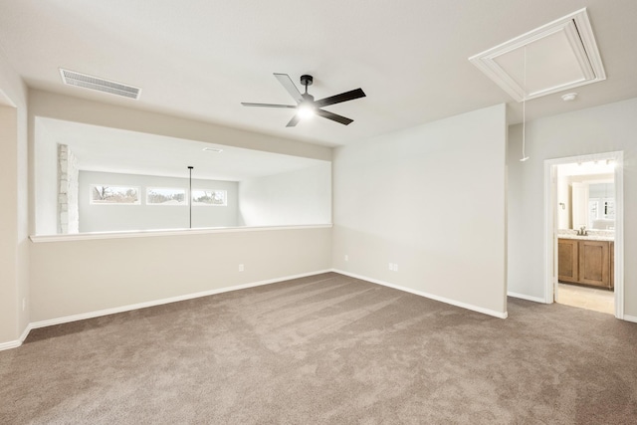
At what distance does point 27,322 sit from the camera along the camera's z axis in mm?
3053

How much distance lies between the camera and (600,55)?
7.73 feet

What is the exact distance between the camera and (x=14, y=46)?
2.24m

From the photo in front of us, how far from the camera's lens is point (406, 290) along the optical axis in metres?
4.55

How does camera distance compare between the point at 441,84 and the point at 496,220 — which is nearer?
the point at 441,84

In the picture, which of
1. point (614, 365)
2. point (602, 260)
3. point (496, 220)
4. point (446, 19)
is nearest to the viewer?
point (446, 19)

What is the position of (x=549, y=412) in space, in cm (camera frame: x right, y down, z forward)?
(155, 134, 186)

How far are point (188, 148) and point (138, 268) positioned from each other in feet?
7.12

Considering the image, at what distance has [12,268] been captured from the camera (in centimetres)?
266

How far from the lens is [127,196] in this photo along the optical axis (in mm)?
8352

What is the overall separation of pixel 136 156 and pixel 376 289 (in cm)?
543

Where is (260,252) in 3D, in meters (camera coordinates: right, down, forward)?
(-1.05, 0.72, 5.01)

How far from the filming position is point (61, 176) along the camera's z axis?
15.4 ft

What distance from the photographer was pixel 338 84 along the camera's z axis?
113 inches

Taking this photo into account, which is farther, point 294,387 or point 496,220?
point 496,220

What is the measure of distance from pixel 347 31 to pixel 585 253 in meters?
5.55

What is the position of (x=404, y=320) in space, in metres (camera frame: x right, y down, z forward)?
(1.05, 1.32, 3.37)

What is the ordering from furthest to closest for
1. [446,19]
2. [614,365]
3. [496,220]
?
[496,220]
[614,365]
[446,19]

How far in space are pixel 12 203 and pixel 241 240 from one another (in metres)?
2.73

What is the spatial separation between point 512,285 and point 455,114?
280cm

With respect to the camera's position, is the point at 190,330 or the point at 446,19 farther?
the point at 190,330

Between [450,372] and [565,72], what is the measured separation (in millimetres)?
2986

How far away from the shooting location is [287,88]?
2.44 metres
